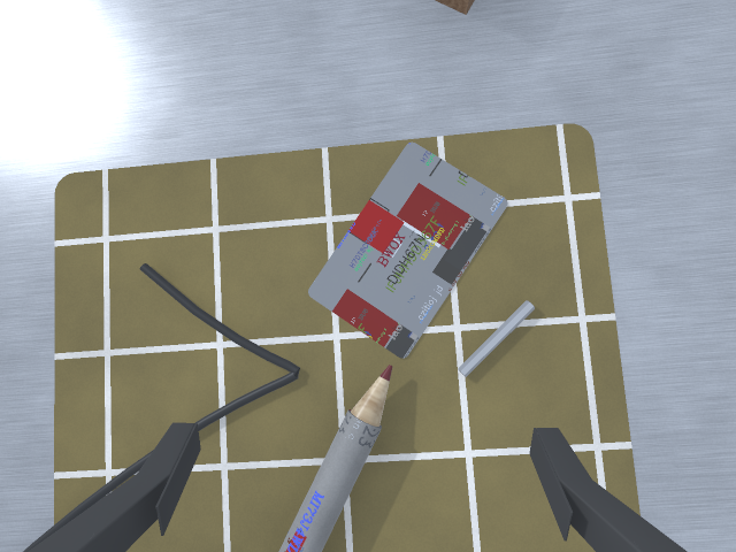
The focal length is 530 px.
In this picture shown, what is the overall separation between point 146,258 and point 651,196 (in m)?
0.232

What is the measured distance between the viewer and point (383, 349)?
0.770ft

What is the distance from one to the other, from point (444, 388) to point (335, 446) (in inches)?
2.10

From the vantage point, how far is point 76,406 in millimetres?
244

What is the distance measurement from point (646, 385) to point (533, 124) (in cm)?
12.5

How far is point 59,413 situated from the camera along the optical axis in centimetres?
24.4

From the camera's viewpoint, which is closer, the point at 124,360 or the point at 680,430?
the point at 680,430

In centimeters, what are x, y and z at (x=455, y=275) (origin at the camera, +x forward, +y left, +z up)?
(23.5, -3.9, 0.0)

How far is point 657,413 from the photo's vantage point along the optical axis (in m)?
0.222

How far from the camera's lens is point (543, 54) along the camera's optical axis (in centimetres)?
24.4

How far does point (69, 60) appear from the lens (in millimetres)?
265

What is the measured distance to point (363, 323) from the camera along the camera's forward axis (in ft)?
0.774

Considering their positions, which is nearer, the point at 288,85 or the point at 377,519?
the point at 377,519

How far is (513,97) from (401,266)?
94 mm

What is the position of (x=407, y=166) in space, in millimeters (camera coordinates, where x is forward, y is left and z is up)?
(242, -18, 51)

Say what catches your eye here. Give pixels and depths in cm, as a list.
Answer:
- marker [338, 470]: 21.5 cm
- card [407, 248]: 23.8 cm

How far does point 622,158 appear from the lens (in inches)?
9.28
